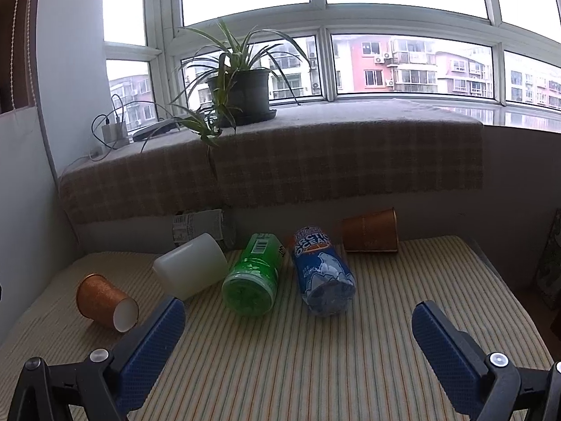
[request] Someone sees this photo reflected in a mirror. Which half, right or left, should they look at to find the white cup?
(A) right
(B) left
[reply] A
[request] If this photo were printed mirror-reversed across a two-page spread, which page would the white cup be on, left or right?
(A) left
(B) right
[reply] B
